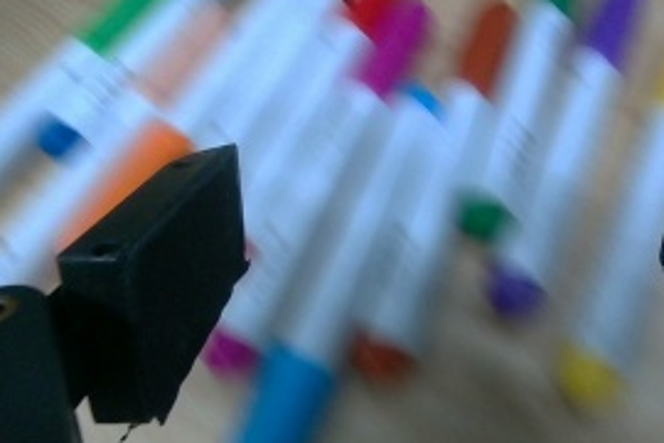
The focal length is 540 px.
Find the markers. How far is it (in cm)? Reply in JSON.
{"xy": [397, 153], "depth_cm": 16.0}
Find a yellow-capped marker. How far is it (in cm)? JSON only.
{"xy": [650, 215], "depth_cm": 15.0}
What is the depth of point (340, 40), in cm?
18.2
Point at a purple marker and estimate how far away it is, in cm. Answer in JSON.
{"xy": [566, 153], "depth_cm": 16.1}
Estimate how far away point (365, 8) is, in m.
0.190
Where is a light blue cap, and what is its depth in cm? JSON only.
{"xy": [286, 399], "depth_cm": 12.3}
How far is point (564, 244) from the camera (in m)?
0.158
